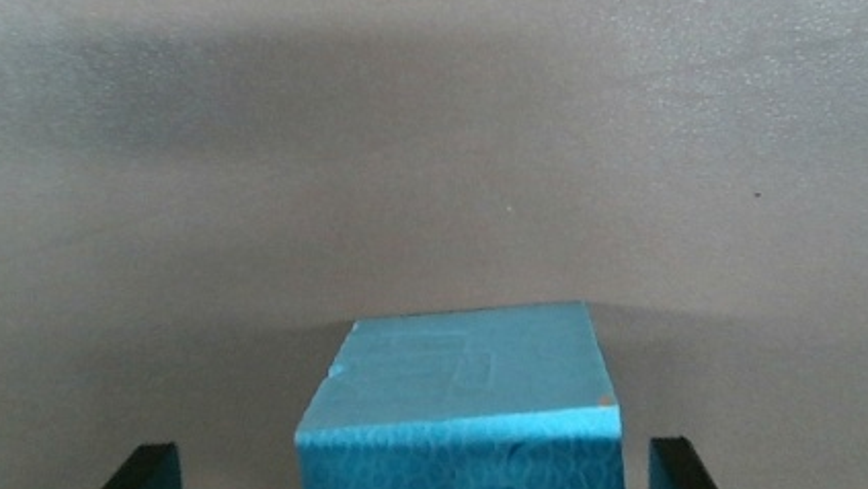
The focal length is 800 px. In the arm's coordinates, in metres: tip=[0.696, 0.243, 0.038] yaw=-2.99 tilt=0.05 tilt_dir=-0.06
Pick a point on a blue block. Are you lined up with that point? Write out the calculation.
Blue block: pixel (466, 483)
Spot straight below the gripper: (418, 450)
Offset right in the picture ≈ 0.012 m
Offset up in the picture ≈ 0.003 m
Picture right, in the arm's axes = (cos(yaw), sin(yaw)) = (cos(-2.99), sin(-2.99)) = (-0.989, -0.151)
Picture up, in the arm's axes = (-sin(yaw), cos(yaw)) = (0.151, -0.989)
Move = offset right × picture right + offset up × picture up = 0.012 × (-0.989, -0.151) + 0.003 × (0.151, -0.989) = (-0.011, -0.005) m
New position = tip + move = (0.696, 0.243) + (-0.011, -0.005) = (0.685, 0.238) m
Distance to move = √((-0.011)² + (-0.005)²) = 0.012 m
Lined up (within 0.02 m)? 0.012 < 0.02, so yes
